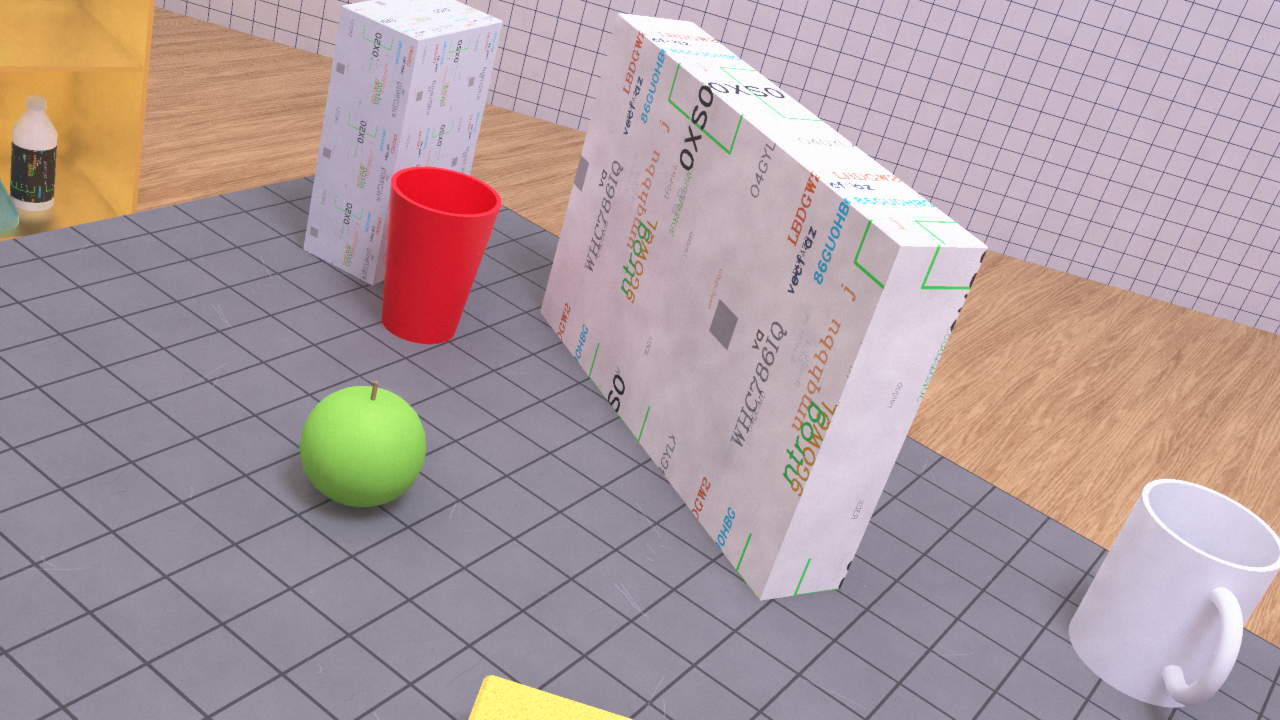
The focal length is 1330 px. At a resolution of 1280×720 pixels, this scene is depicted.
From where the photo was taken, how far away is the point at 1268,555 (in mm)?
704

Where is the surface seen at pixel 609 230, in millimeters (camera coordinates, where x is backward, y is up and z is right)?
(-821, 80, -19)

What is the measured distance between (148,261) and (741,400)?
38.9 centimetres

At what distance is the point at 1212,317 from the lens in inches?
127.09

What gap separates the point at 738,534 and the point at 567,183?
223.3 cm

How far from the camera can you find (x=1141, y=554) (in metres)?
0.69

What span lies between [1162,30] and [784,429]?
2.62 meters

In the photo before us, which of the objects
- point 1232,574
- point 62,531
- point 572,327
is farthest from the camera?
point 572,327

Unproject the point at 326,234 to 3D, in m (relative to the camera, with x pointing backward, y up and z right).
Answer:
(-0.880, 0.083, -0.207)

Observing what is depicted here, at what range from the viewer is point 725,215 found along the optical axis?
0.71 meters

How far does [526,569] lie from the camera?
2.197 ft

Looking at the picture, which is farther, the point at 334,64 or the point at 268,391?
the point at 334,64

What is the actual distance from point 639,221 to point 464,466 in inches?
7.09

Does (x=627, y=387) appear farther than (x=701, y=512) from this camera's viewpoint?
Yes

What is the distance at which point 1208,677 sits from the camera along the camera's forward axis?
2.152 feet

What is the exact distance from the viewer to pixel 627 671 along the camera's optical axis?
0.62 m

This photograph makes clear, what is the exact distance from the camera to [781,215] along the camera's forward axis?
2.203 ft

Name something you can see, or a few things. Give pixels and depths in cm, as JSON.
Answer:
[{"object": "box", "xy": [394, 117], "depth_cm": 82.3}, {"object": "cup", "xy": [434, 250], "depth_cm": 79.1}]
